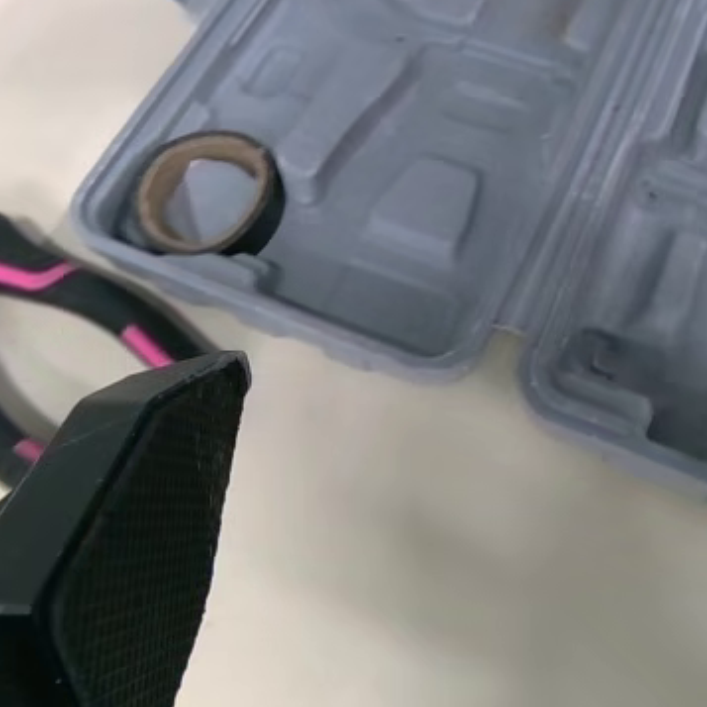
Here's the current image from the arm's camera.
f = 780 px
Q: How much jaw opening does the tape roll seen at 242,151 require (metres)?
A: 0.041 metres.
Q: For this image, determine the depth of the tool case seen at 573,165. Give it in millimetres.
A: 209 millimetres.
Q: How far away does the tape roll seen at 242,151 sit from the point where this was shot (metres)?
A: 0.222 metres.
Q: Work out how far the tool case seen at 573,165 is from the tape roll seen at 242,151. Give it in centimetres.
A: 9.4 centimetres.
